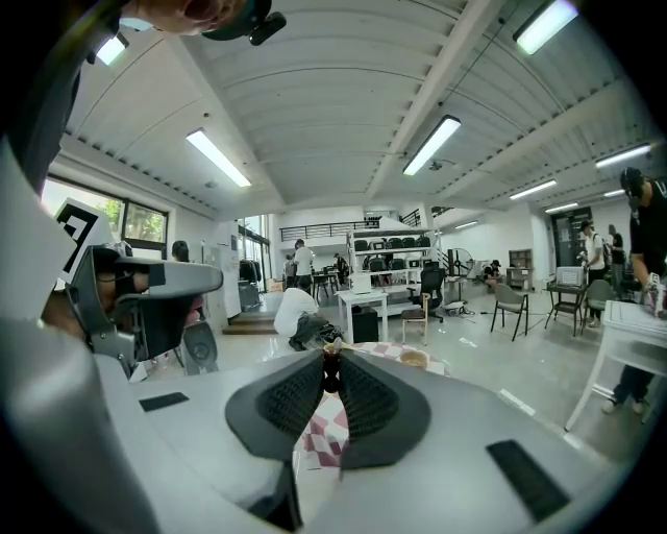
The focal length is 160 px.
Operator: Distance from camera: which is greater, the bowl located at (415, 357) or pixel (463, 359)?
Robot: pixel (463, 359)
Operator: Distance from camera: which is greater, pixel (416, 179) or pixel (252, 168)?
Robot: pixel (416, 179)
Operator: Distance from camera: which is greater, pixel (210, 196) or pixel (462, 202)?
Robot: pixel (462, 202)
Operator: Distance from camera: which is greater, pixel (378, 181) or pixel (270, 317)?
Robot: pixel (270, 317)
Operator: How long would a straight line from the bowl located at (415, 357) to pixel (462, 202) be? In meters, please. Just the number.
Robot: 4.90
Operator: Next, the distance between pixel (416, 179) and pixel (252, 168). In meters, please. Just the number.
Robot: 3.17
